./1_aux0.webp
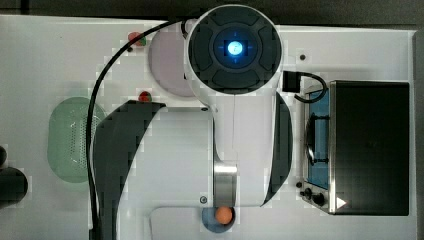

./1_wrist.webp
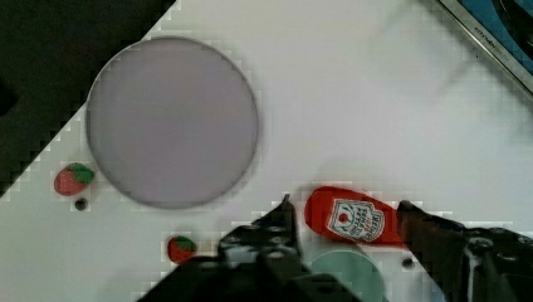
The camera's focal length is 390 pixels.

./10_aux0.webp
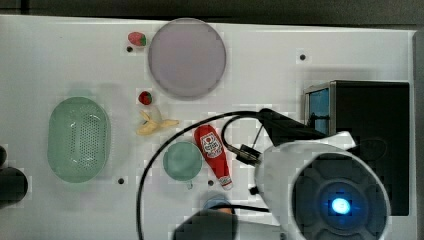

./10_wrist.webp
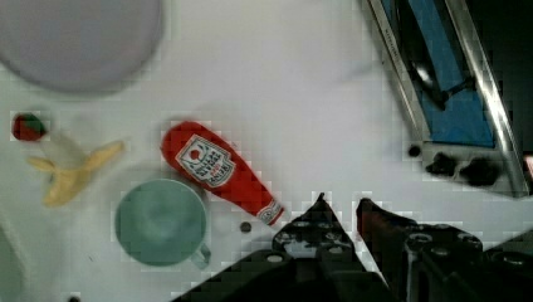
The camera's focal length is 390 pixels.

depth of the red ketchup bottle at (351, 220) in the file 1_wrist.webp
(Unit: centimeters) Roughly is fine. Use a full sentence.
The red ketchup bottle at (351, 220) in the file 1_wrist.webp lies at roughly 50 cm from the camera.
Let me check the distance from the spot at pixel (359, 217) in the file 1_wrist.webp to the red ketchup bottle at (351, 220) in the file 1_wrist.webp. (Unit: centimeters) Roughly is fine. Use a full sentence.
The actual distance between the spot at pixel (359, 217) in the file 1_wrist.webp and the red ketchup bottle at (351, 220) in the file 1_wrist.webp is close to 1 cm.
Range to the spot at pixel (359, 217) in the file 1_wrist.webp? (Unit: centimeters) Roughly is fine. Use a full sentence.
The estimated depth of the spot at pixel (359, 217) in the file 1_wrist.webp from the camera is 50 cm.
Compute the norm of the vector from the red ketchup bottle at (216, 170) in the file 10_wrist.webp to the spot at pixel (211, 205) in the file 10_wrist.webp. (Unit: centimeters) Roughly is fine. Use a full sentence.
A straight line from the red ketchup bottle at (216, 170) in the file 10_wrist.webp to the spot at pixel (211, 205) in the file 10_wrist.webp would be 6 cm long.
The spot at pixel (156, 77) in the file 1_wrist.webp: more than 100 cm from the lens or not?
No
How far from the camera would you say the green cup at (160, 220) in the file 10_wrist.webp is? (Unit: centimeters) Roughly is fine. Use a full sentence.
The camera's distance to the green cup at (160, 220) in the file 10_wrist.webp comes out to 46 cm.
